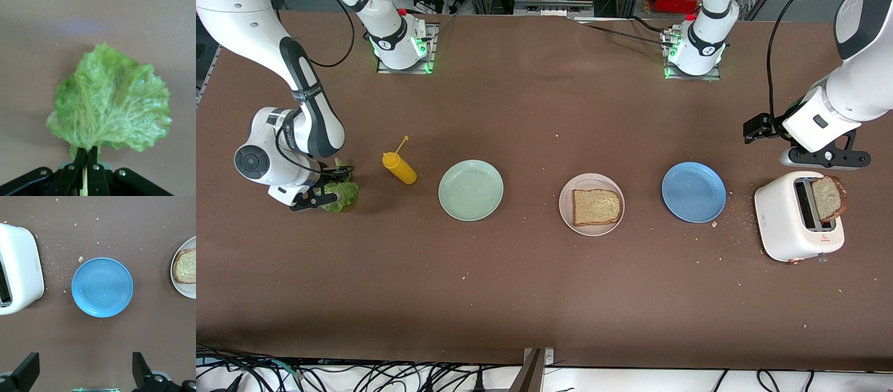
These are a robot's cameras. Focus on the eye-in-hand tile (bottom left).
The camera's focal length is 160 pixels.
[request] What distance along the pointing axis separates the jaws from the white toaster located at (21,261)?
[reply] 238 mm.
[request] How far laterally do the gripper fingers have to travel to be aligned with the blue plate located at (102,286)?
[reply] Right by 30 mm.
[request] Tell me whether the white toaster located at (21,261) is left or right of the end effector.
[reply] Left.
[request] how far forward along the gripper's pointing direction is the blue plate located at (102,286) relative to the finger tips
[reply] 370 mm.
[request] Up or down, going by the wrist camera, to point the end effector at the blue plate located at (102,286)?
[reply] Up.
